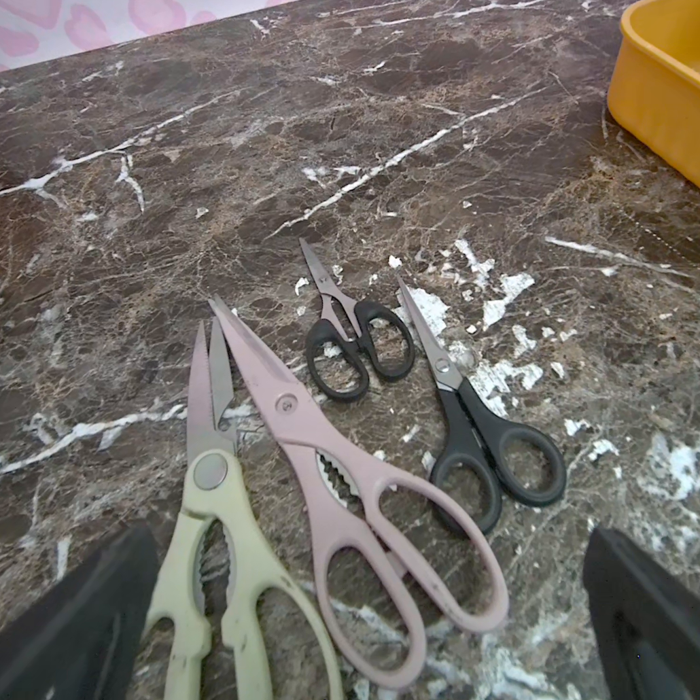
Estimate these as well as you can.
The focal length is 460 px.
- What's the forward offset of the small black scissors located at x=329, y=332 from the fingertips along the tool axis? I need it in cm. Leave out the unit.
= 15.8
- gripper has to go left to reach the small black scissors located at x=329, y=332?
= yep
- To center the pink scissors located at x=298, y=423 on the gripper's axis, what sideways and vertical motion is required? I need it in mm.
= left 35, down 68
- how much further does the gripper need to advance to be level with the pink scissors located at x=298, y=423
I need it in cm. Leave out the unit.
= 11.2
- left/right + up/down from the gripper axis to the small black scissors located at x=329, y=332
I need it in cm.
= left 2.1, down 4.7
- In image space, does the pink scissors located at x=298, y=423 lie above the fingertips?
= yep
